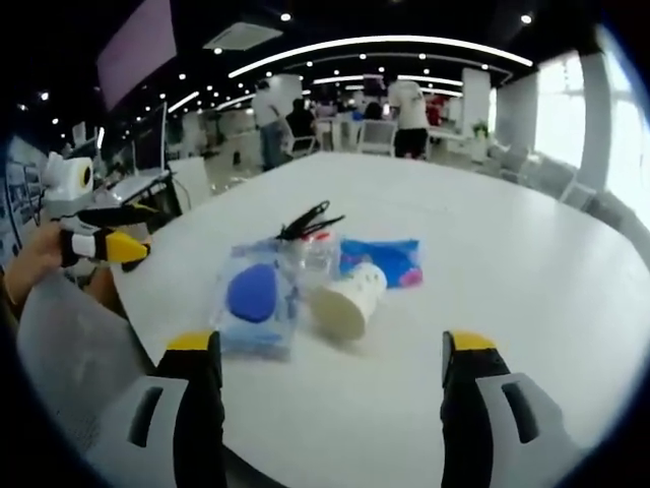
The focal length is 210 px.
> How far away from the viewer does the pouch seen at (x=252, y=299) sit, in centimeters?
27.7 centimeters.
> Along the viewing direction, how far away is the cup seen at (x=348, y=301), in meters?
0.200 meters.
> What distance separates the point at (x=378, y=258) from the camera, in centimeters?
33.0 centimeters.
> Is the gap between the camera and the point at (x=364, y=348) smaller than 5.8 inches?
No.
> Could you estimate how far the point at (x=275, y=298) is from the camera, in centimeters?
28.0 centimeters.
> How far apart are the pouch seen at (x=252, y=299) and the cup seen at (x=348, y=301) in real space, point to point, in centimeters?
14.9 centimeters.
